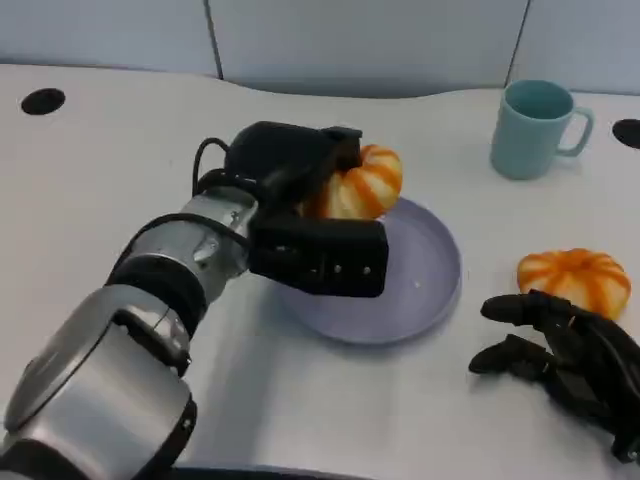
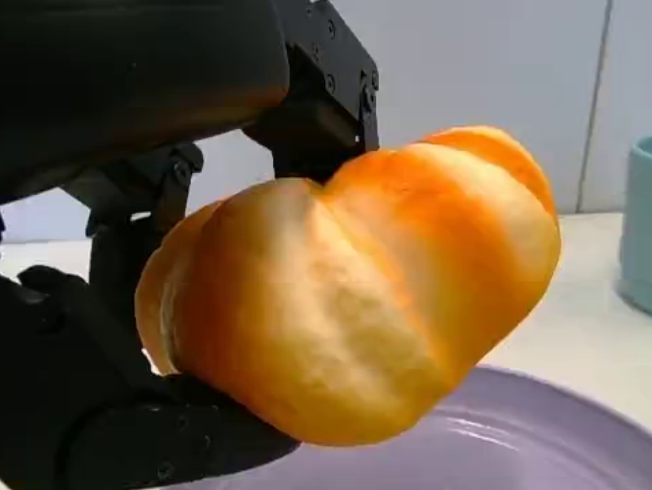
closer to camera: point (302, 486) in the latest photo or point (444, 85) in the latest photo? point (302, 486) in the latest photo
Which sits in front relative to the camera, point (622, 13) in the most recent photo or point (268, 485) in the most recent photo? point (268, 485) in the most recent photo
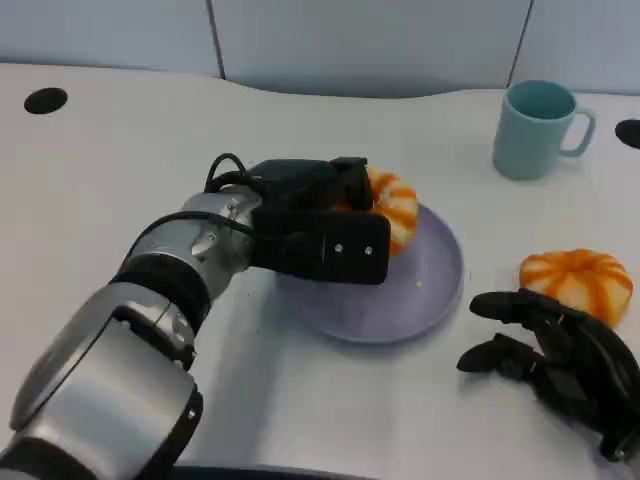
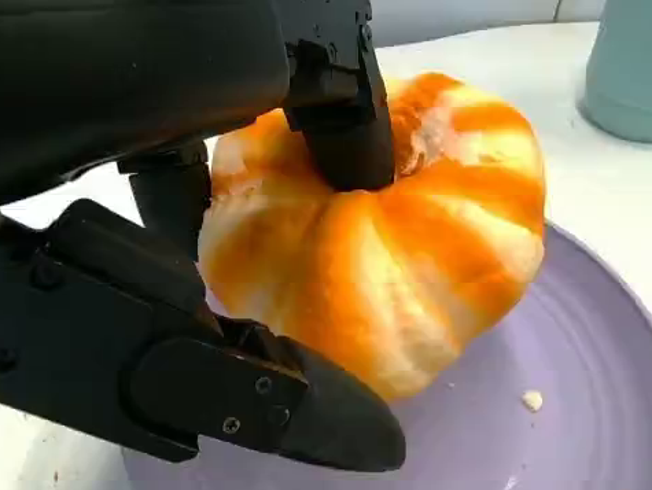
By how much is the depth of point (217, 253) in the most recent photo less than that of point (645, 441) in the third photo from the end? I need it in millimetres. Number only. 49
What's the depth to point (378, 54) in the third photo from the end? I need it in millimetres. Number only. 408
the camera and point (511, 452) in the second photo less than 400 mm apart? Yes.
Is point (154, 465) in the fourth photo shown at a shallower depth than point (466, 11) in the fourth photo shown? Yes.
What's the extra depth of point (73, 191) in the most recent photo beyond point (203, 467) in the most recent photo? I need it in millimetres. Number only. 127
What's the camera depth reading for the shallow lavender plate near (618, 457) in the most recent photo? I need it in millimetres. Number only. 189
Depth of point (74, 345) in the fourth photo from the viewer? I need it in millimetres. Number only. 81
